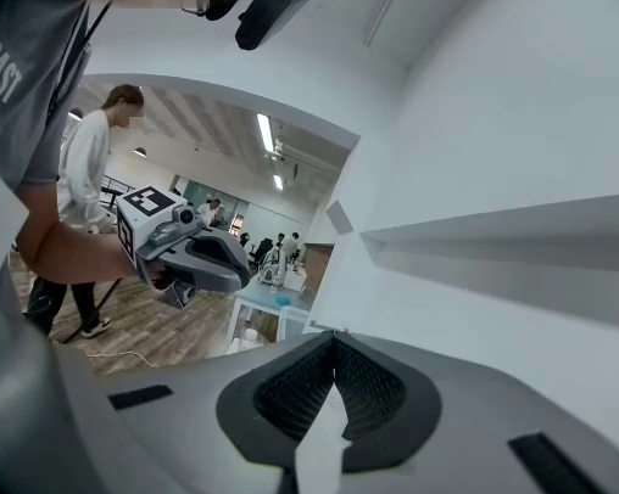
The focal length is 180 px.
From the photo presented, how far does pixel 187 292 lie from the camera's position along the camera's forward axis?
214mm

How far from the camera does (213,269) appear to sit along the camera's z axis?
0.585 feet

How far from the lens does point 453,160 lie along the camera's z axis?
38.7cm

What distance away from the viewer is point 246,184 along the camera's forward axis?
5047mm

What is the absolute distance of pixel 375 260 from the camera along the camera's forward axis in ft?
3.288

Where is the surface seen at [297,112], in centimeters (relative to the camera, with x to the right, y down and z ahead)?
(-9.7, -89.3, 107.5)

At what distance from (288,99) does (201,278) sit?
1.311 m

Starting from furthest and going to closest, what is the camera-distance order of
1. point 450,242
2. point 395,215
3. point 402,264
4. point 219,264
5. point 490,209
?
point 402,264, point 395,215, point 450,242, point 490,209, point 219,264

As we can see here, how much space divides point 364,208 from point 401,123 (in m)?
0.591

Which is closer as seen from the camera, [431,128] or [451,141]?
[451,141]

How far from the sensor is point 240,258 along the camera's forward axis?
20.0cm

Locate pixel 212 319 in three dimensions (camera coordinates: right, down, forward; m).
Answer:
(-1.260, 0.924, 2.196)

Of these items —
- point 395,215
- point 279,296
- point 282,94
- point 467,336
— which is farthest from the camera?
point 279,296

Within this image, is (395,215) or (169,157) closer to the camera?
(395,215)

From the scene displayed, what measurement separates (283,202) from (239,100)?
401.6cm

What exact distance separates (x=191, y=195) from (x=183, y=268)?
6092 mm

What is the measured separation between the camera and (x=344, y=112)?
1055 millimetres

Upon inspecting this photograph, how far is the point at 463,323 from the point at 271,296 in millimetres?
1551

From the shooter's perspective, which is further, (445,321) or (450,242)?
(450,242)

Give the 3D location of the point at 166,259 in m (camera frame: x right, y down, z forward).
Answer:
(-0.150, 0.013, 0.171)

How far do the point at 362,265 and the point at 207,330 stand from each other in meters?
1.952

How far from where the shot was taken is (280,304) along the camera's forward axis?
1553 mm

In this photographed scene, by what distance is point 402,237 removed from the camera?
73.3 cm
